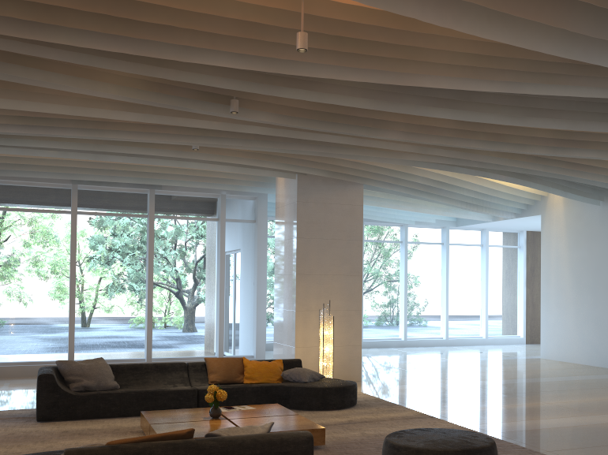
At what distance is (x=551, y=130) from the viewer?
9.18 m

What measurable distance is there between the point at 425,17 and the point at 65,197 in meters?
10.0

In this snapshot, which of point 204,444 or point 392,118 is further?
point 392,118

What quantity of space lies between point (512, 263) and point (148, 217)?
12126 millimetres

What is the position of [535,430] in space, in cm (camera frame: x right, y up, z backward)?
(270, -237, -788)

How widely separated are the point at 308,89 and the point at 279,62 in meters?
0.84

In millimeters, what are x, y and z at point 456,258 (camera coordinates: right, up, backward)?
(4526, -913, -20583)

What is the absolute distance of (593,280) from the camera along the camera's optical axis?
588 inches

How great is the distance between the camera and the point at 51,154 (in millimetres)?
10550

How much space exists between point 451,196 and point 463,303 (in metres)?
6.78

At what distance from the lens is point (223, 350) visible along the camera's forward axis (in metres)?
14.2

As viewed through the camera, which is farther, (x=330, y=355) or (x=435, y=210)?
(x=435, y=210)

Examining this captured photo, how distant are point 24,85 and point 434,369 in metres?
9.56

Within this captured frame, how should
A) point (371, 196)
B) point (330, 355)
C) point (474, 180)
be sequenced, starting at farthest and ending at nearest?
point (371, 196), point (474, 180), point (330, 355)

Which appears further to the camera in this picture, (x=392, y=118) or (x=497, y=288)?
(x=497, y=288)

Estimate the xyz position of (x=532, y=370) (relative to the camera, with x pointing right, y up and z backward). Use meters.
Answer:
(4.70, -2.93, -13.97)

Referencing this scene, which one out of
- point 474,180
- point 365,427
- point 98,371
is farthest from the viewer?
point 474,180

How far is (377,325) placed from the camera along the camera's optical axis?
19.6 meters

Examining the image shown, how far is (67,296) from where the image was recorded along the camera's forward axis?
1329cm

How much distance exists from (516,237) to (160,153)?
46.4 feet

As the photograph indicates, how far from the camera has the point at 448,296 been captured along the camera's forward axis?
66.1ft

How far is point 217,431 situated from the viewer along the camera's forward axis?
500 cm

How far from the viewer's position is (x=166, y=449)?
15.1ft
